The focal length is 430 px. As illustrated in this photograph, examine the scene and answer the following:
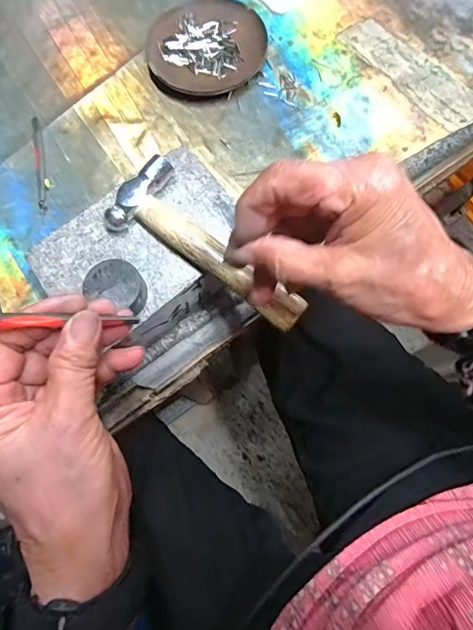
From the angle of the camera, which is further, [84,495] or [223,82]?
[223,82]

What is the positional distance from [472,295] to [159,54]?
0.36m

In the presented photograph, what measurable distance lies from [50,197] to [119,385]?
0.598ft

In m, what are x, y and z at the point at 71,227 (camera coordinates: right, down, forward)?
(-0.120, -0.064, 0.306)

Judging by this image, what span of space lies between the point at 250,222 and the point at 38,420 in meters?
0.13

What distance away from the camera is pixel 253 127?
1.292 ft

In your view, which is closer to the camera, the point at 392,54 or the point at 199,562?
the point at 199,562

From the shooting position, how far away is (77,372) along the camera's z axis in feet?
0.66

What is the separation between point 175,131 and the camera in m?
0.39

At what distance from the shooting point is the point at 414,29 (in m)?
0.42

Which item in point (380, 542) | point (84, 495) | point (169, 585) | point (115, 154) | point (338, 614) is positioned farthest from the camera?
point (115, 154)

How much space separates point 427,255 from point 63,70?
1.311 feet

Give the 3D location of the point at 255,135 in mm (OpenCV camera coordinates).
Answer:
(17, -167, 392)

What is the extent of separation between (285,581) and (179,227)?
302 millimetres

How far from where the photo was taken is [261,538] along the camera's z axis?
395 mm

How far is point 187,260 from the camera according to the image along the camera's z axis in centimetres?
29.6

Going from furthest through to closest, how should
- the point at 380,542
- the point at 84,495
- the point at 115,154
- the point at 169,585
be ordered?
the point at 115,154, the point at 169,585, the point at 380,542, the point at 84,495

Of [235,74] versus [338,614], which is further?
[235,74]

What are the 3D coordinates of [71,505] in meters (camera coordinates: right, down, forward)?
(-0.068, 0.078, 0.183)

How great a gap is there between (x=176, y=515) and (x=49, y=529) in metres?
0.21

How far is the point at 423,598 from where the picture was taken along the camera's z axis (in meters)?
0.25

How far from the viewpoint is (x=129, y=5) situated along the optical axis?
1.408 ft

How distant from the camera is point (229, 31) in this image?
1.324 feet
